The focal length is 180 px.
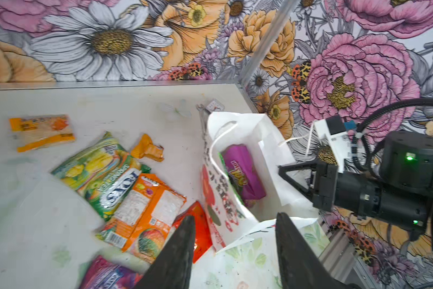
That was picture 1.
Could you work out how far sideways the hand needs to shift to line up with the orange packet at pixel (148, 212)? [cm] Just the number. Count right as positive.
-19.6
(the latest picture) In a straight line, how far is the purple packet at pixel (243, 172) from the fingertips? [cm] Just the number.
34.5
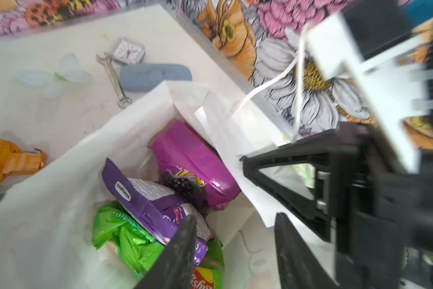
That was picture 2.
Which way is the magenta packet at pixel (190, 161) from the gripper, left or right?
left
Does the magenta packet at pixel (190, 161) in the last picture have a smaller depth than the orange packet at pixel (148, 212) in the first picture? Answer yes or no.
yes
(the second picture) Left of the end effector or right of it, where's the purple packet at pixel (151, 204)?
left
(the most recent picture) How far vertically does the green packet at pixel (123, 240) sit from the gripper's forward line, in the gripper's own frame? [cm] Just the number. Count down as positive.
9.3
